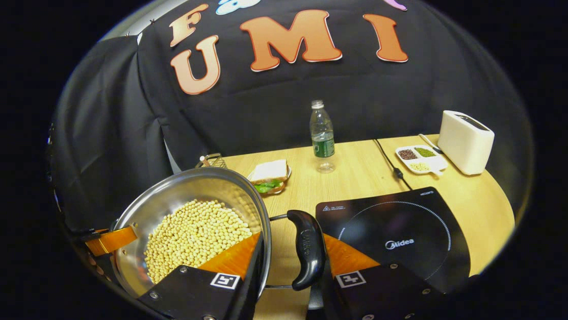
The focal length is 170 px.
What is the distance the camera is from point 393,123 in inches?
22.12

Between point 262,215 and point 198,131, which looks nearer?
point 262,215

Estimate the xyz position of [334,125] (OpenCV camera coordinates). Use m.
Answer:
(0.202, -0.159, 0.625)

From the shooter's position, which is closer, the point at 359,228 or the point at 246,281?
the point at 246,281

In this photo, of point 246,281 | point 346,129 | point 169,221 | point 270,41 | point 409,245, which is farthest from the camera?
point 346,129

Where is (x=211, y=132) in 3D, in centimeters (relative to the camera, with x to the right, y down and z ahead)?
(-35.2, -15.2, 72.9)

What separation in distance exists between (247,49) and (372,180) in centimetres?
67.6

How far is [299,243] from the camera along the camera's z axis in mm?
114

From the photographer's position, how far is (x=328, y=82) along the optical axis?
0.530 meters

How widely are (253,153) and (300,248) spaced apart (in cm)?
66.3

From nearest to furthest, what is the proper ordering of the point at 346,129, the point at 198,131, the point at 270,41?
the point at 270,41
the point at 346,129
the point at 198,131

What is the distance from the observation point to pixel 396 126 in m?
0.565

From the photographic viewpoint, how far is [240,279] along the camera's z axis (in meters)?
0.069

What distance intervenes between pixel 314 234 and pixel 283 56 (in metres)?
0.628

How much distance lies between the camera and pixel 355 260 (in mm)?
87

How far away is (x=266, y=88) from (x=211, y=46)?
34.4cm

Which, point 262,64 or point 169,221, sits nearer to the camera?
point 169,221

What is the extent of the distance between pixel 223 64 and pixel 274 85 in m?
0.247

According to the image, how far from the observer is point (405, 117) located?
0.533 m

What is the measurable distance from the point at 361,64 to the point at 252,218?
64.3cm

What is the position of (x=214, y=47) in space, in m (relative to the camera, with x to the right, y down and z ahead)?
(-0.291, -0.537, 0.480)

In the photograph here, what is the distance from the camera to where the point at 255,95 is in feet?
1.984

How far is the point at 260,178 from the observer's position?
0.445 meters
